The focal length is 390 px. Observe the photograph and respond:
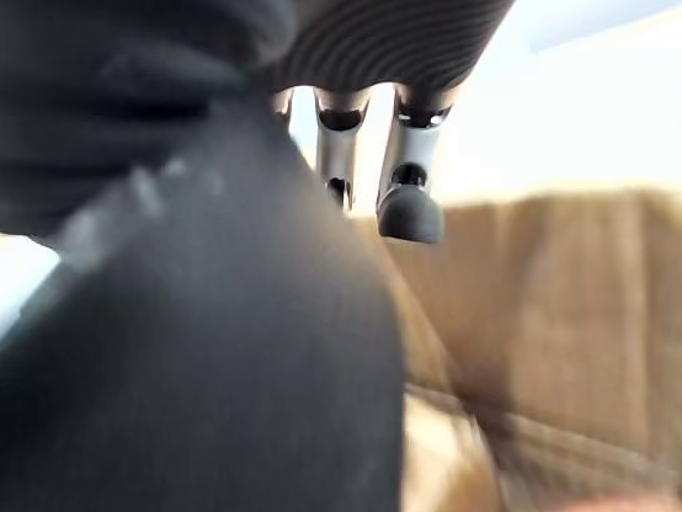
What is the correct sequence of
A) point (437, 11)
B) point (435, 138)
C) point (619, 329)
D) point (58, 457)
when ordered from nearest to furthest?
point (58, 457) < point (437, 11) < point (435, 138) < point (619, 329)

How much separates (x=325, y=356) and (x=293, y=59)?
53 millimetres

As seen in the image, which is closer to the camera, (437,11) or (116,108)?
(116,108)

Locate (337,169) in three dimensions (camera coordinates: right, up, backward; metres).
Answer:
(-0.001, 0.029, -0.134)

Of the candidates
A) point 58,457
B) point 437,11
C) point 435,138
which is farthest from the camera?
point 435,138

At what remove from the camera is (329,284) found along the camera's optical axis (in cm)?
6.9

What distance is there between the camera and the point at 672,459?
0.532 feet

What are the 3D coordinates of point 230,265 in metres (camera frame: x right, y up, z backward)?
(-0.016, -0.001, -0.056)

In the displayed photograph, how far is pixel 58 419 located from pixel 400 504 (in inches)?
2.32

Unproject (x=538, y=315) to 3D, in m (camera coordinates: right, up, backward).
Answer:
(0.086, -0.026, -0.179)

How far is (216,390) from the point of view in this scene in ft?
0.165

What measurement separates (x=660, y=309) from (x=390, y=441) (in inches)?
5.48

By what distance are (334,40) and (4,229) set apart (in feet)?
0.209

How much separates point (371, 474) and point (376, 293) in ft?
0.105

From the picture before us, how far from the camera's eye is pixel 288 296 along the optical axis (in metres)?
0.061

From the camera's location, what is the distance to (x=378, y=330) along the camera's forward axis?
0.246 ft

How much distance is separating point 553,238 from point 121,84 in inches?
6.71

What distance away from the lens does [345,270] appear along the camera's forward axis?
0.241 ft

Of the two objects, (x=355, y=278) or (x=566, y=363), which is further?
(x=566, y=363)

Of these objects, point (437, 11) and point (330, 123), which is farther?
point (330, 123)

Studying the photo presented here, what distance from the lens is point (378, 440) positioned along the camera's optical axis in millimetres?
66

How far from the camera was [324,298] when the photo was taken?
66mm

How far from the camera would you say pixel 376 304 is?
77 millimetres
